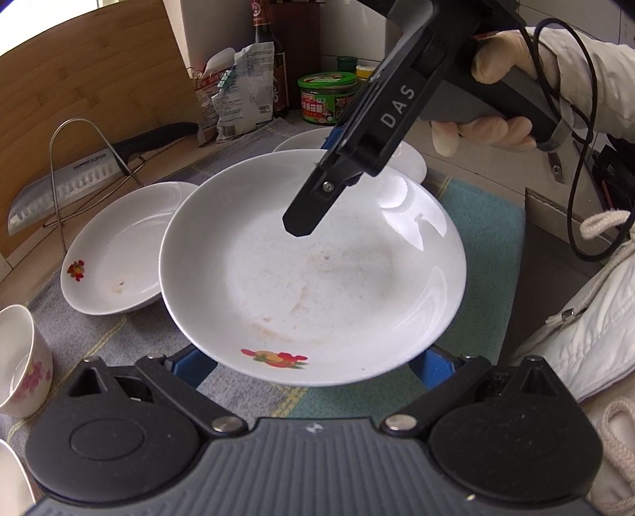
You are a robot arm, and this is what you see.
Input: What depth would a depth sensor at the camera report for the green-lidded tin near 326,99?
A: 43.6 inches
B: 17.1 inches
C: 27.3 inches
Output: B
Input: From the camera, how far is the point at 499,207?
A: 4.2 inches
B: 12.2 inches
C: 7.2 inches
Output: B
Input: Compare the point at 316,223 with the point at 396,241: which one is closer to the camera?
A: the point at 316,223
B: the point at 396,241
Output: A
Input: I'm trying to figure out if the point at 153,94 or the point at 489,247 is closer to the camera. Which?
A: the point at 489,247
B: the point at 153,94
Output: A
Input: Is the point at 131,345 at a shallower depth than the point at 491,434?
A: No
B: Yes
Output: A
